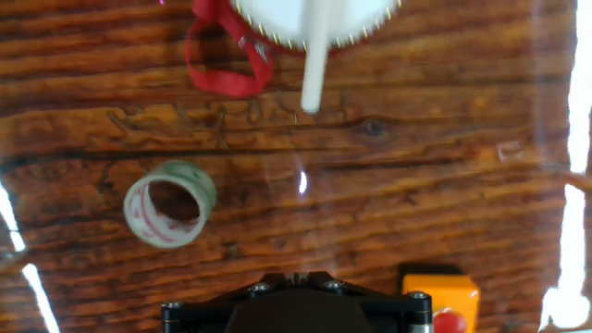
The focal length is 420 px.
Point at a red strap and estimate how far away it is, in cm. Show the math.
Position in the image: (228, 83)
Opposite edges: (185, 48), (255, 48)
Size in the image = 255 - 185 = 70 px
Real size ≈ 7.9 cm
Depth = focal length · real size / size in the image = 420 · 7.9 / 70 = 47.4 cm
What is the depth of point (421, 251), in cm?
53.9
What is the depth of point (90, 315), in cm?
56.6
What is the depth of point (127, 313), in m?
0.57
